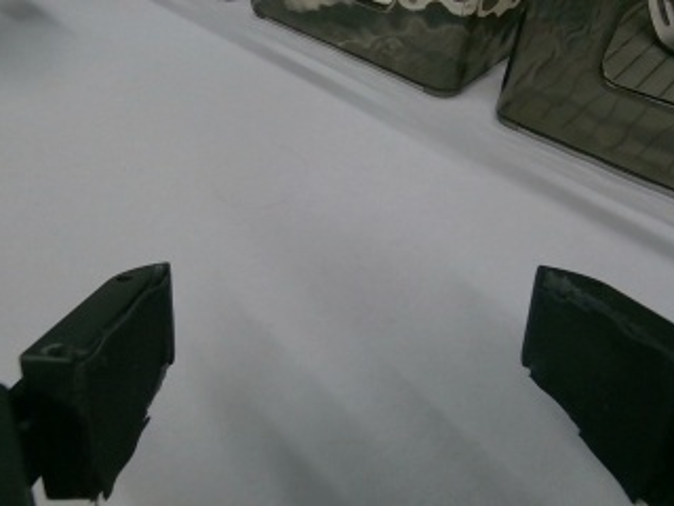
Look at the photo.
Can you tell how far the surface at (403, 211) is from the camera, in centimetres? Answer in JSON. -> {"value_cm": 17.3}
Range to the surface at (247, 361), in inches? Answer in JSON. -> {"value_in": 5.4}
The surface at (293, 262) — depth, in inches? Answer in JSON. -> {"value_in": 6.2}
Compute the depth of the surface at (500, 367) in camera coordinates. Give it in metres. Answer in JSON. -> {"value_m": 0.134}
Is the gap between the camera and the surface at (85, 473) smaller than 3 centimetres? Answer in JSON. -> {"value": false}
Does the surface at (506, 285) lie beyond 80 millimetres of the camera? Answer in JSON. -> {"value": true}
